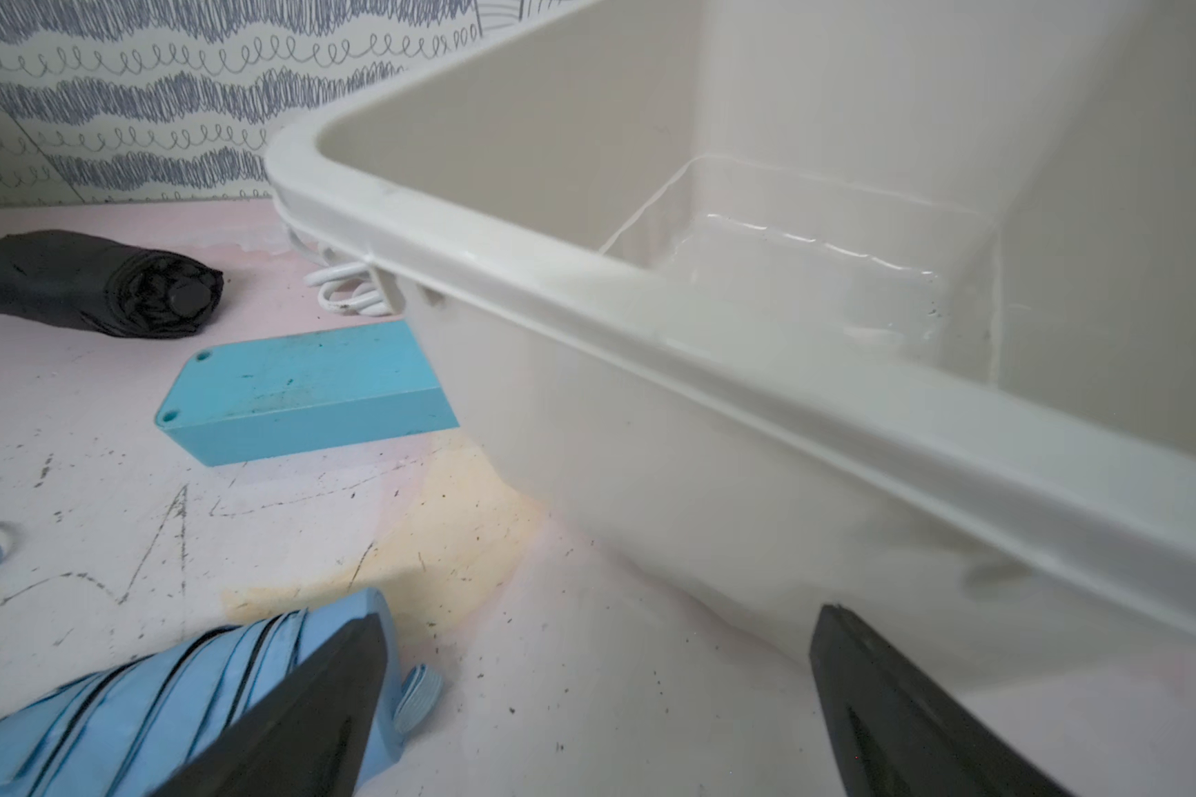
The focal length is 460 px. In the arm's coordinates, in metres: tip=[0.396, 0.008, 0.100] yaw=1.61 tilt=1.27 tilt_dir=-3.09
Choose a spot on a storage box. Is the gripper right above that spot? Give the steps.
Storage box: pixel (654, 312)
Going straight down, the gripper lands at: (602, 732)
Offset right in the picture ≈ 0.010 m
Offset up in the picture ≈ 0.020 m
Picture right, in the arm's axes = (cos(yaw), sin(yaw)) = (cos(1.61), sin(1.61)) = (-0.039, 0.999)
Picture up, in the arm's axes = (-sin(yaw), cos(yaw)) = (-0.999, -0.039)
Move = offset right · picture right + offset up · picture up = 0.010 · (-0.039, 0.999) + 0.020 · (-0.999, -0.039) = (-0.020, 0.009) m
New position = tip + move = (0.396, 0.008) + (-0.020, 0.009) = (0.376, 0.017) m
Distance to move = √((-0.020)² + 0.009²) = 0.022 m
Lined up (within 0.02 m)? 0.022 ≥ 0.02, so no
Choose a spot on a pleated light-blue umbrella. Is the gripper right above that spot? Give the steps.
Pleated light-blue umbrella: pixel (152, 701)
Going straight down, the gripper lands at: (602, 732)
Offset right in the picture ≈ -0.128 m
Offset up in the picture ≈ 0.000 m
Picture right, in the arm's axes = (cos(yaw), sin(yaw)) = (cos(1.61), sin(1.61)) = (-0.039, 0.999)
Picture up, in the arm's axes = (-sin(yaw), cos(yaw)) = (-0.999, -0.039)
Move = offset right · picture right + offset up · picture up = -0.128 · (-0.039, 0.999) + 0.000 · (-0.999, -0.039) = (0.005, -0.128) m
New position = tip + move = (0.396, 0.008) + (0.005, -0.128) = (0.401, -0.120) m
Distance to move = √(0.005² + (-0.128)²) = 0.128 m
Lined up (within 0.02 m)? 0.128 ≥ 0.02, so no
